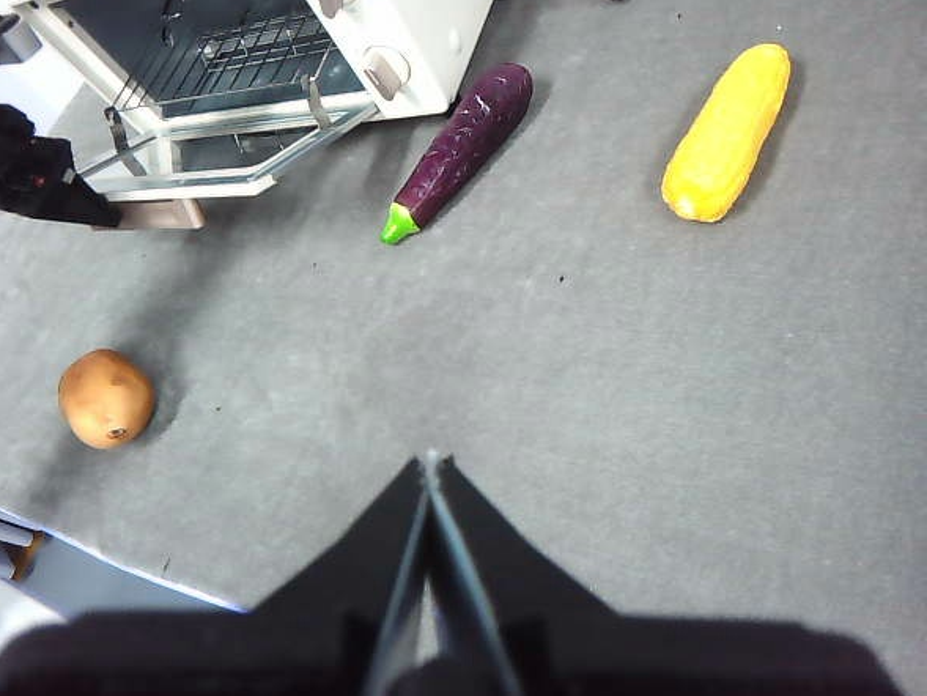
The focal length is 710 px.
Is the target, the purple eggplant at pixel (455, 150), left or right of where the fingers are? right
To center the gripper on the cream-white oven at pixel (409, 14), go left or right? left
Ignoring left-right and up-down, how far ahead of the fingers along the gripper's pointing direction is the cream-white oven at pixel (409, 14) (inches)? 16.8
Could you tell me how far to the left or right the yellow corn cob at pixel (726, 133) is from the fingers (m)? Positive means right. 0.170
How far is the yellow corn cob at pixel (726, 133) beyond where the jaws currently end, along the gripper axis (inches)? 12.4
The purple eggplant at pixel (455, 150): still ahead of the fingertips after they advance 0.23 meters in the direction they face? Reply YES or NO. YES
